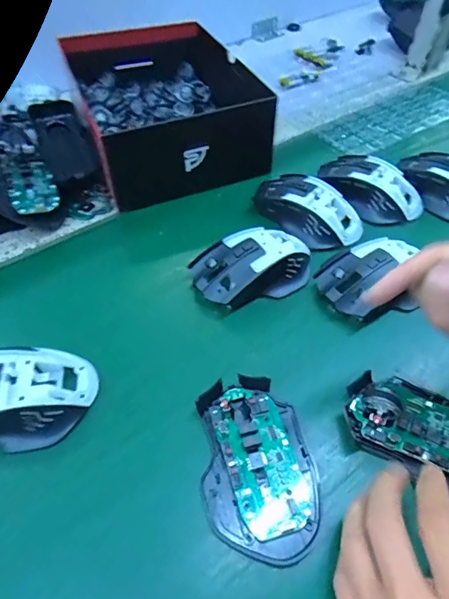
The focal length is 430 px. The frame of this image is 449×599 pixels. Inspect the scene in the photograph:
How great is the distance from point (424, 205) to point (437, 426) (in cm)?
25.8

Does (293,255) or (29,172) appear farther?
(29,172)

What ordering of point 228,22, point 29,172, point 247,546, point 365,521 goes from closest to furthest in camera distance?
point 365,521, point 247,546, point 29,172, point 228,22

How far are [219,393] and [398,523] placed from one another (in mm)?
140

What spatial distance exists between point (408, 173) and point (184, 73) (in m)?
0.340

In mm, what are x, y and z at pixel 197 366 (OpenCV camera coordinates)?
(-22, 56, 356)

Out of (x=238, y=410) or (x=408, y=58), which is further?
(x=408, y=58)

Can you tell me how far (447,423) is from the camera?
11.75 inches

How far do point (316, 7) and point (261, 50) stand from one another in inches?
16.11

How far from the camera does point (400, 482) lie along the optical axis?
0.233m

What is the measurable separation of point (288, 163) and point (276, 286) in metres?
0.245

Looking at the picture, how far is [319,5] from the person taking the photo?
1.006 metres

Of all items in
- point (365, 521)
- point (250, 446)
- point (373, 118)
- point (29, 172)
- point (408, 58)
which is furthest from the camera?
point (408, 58)

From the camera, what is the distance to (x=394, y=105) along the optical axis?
589 millimetres

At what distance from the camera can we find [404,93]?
0.617m

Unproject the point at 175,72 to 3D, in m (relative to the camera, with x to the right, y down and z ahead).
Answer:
(-0.068, -0.318, 0.597)

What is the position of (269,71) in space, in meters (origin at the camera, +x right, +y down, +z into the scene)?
(0.071, -0.363, 0.679)

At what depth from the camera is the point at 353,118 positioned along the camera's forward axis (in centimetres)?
57.8

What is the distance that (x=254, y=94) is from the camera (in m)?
0.460

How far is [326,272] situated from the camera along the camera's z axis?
381mm

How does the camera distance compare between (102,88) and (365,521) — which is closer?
(365,521)

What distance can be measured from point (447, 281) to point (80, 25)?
4.849ft

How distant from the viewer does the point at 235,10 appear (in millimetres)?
1160
